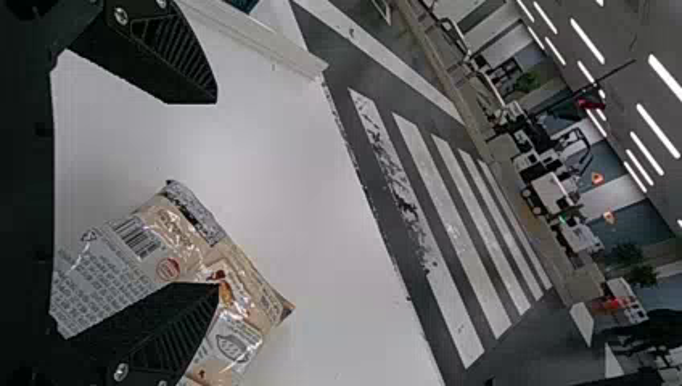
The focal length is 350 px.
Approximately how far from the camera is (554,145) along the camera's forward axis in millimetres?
9302

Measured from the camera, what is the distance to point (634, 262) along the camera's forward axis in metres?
10.663

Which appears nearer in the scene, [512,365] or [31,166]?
[31,166]

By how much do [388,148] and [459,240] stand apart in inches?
42.47

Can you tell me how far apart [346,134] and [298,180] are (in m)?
2.024

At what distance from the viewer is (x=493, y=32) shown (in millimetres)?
12280

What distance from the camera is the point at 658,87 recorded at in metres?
5.430

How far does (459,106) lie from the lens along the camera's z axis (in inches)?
259.77

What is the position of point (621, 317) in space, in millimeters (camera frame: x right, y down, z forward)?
(7448, 3419, 9374)

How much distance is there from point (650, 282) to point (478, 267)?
10877 mm

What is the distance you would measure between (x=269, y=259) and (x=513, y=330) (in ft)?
11.156

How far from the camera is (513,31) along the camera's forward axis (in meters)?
12.006

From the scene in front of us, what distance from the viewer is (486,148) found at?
621.3cm

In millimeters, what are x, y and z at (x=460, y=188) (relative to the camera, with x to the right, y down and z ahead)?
(1347, -30, 4117)

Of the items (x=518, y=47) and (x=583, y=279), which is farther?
(x=518, y=47)

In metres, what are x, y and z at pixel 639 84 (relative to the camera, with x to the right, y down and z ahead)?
(5.189, -1.901, 6.139)

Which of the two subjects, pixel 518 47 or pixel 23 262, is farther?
pixel 518 47

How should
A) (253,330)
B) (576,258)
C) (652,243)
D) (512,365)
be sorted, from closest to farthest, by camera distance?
(253,330)
(512,365)
(576,258)
(652,243)

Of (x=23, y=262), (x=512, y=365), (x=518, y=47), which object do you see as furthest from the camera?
(x=518, y=47)

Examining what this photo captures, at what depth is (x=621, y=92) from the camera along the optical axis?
24.213 ft

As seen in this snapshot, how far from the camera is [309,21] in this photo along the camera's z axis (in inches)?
119.53

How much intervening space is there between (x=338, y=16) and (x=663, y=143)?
704.9cm

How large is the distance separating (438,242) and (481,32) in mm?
12082
